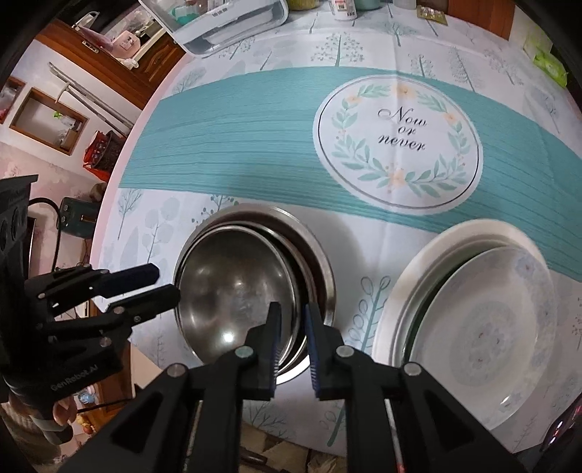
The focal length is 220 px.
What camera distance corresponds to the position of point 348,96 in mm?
219

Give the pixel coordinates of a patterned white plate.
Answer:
[483,334]

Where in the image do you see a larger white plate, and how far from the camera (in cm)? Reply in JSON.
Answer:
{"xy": [411, 276], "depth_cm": 15.9}

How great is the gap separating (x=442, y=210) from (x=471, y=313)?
0.325 ft

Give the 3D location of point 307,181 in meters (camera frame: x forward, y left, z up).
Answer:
(0.218, -0.016, 0.070)

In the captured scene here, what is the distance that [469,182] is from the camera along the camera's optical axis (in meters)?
0.166

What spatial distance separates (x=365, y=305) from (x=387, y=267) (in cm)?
3.8

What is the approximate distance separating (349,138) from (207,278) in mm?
197

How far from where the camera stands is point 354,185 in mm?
203

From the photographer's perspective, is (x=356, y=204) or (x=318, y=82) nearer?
(x=356, y=204)

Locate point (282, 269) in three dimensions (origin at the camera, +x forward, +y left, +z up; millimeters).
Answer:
(135, 5, -12)

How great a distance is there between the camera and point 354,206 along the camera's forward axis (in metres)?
0.200

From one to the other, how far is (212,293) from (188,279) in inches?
0.97

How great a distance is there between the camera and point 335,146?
215mm

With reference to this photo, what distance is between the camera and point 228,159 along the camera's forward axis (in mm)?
254

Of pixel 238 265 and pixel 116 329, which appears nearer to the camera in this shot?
pixel 116 329

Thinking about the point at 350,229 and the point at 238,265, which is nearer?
the point at 238,265

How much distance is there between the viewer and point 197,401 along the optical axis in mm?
61

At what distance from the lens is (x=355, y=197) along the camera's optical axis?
7.92 inches
